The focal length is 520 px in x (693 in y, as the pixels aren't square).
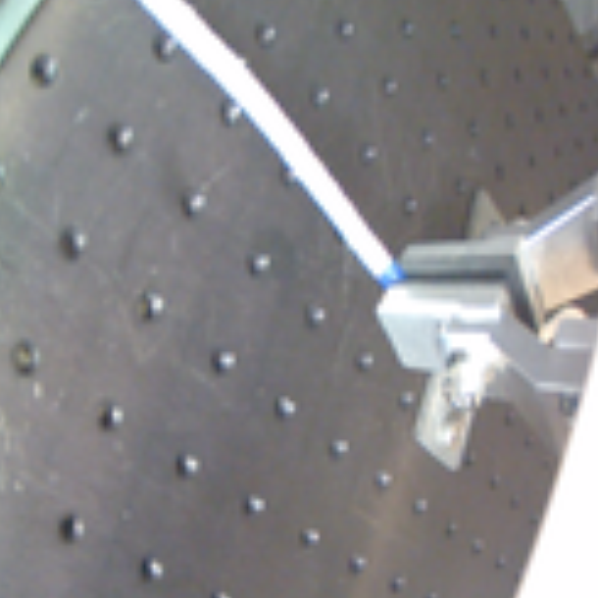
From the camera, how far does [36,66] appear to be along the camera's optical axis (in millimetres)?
124

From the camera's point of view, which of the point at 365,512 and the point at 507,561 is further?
the point at 507,561

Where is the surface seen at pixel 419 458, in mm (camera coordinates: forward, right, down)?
(193, 46, 46)

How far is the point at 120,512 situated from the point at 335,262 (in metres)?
0.089

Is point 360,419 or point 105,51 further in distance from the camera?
point 360,419

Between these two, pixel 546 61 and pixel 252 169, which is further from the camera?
pixel 546 61

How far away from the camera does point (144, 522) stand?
0.437 feet

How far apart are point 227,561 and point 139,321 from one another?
0.060m

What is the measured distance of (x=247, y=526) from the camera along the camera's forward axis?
151 mm

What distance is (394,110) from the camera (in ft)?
0.618

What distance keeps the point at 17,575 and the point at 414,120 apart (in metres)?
0.176

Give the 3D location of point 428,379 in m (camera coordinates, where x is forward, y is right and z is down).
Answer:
(0.196, 0.050, 0.023)

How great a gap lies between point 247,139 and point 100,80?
46 millimetres

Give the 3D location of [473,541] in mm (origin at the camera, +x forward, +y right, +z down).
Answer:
(213, 77, 80)

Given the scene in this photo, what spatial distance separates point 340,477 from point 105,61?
0.122m

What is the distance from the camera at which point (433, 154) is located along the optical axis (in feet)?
0.657

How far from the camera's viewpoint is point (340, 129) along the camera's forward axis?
0.568ft

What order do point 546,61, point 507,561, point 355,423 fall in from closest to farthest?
point 355,423
point 507,561
point 546,61

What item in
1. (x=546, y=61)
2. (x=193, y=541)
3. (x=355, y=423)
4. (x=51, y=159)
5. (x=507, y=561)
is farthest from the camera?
(x=546, y=61)

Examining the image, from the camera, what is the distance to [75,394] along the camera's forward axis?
124 millimetres

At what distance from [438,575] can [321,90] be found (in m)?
0.151

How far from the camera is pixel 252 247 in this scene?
15.3 centimetres

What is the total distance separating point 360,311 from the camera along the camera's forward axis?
0.579 feet
